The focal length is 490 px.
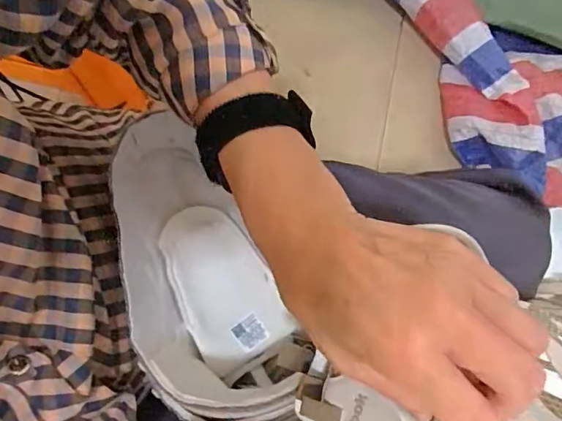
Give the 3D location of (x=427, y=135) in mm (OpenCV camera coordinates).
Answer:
(254, -130, 844)

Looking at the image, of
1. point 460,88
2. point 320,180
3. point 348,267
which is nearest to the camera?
point 348,267

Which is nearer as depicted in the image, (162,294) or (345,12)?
(162,294)

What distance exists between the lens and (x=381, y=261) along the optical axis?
210 mm

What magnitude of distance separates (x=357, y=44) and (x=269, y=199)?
2.440 feet

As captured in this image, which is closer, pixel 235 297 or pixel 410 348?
pixel 410 348

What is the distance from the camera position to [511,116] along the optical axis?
2.613 ft

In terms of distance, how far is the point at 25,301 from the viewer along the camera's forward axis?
271 mm

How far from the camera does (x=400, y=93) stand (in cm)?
87.7

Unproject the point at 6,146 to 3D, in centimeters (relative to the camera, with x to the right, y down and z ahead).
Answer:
(-12.8, -3.0, 22.7)

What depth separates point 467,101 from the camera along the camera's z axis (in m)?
0.836

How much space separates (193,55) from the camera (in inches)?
10.01

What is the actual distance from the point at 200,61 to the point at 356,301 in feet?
0.479

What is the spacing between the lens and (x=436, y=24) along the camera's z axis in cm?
86.7

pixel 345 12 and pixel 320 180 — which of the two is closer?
pixel 320 180

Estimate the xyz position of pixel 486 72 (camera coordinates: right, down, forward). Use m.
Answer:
(0.344, -0.231, 0.815)

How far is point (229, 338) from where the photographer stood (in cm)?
39.2

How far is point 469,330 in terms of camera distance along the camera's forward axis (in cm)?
19.1

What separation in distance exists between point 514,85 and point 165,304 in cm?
70.1

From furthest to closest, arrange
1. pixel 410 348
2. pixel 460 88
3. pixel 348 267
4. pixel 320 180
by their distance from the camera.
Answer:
pixel 460 88
pixel 320 180
pixel 348 267
pixel 410 348

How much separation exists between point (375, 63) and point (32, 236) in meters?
0.760

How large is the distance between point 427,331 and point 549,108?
2.646 feet

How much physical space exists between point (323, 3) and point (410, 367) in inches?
34.12
